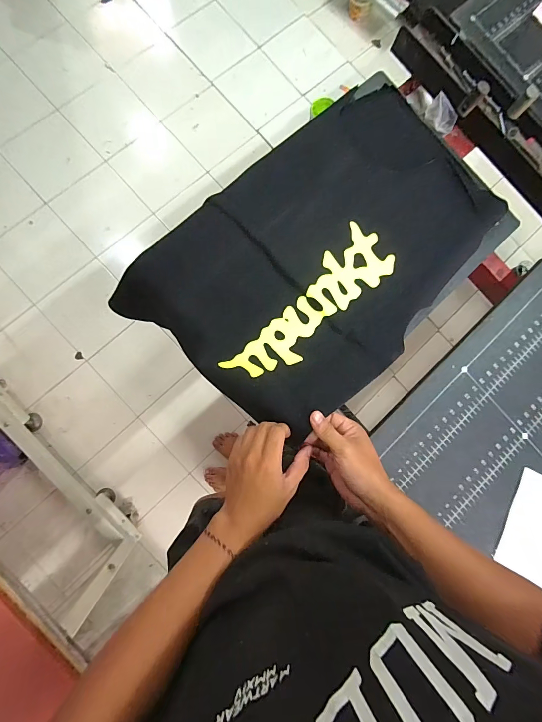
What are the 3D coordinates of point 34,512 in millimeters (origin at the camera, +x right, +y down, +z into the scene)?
(-937, 599, 1313)

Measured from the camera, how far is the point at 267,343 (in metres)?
0.517

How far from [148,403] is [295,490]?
1.108m

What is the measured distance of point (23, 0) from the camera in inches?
61.37

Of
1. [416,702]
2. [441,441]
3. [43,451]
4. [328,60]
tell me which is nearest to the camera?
[416,702]

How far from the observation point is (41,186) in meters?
1.446

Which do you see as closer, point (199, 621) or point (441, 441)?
point (199, 621)

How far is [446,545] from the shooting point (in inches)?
13.93

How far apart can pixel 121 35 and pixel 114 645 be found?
7.927 feet

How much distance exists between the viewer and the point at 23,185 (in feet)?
4.695

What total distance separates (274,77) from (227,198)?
1.601m

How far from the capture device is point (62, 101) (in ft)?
5.010

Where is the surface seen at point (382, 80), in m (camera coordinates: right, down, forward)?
(0.211, -0.531, 0.627)

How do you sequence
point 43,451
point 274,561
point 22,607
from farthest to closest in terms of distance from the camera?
point 43,451 > point 22,607 > point 274,561

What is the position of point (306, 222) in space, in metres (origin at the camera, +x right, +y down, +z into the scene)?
(0.059, -0.232, 0.555)

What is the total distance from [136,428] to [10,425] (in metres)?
0.424

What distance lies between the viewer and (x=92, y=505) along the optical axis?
1.173 m

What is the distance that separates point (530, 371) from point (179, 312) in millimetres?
641

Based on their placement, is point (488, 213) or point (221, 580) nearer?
point (221, 580)

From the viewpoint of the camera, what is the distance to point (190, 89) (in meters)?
1.599

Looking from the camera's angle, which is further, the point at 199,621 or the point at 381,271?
the point at 381,271

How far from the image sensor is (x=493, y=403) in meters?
0.600

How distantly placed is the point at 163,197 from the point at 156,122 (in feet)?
1.282
